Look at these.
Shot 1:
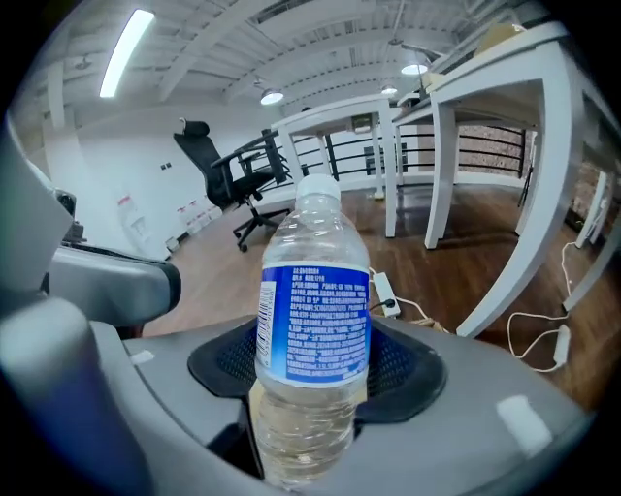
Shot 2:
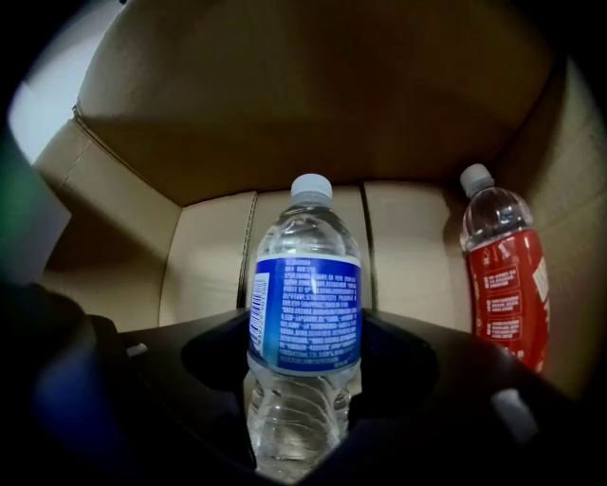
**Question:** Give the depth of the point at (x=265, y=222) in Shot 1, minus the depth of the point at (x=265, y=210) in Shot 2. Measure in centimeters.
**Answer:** 110.6 cm

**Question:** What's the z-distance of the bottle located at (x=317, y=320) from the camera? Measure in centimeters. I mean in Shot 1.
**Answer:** 7.0 cm

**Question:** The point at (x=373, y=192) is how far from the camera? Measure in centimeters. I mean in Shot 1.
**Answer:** 152.3 cm

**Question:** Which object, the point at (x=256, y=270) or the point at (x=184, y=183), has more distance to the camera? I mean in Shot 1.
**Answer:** The point at (x=184, y=183)

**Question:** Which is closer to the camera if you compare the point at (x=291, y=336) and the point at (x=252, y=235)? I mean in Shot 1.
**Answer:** The point at (x=291, y=336)

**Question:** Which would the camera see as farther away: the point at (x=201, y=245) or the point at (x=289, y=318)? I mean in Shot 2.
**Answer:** The point at (x=201, y=245)

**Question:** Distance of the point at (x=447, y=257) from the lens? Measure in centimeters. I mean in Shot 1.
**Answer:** 58.9 cm

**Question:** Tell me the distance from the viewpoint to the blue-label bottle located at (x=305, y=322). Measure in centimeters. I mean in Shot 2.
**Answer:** 5.9 cm

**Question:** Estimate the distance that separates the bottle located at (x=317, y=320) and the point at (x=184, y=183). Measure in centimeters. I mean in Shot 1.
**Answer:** 335.0 cm

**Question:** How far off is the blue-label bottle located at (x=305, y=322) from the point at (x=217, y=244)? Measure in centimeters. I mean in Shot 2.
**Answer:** 13.3 cm

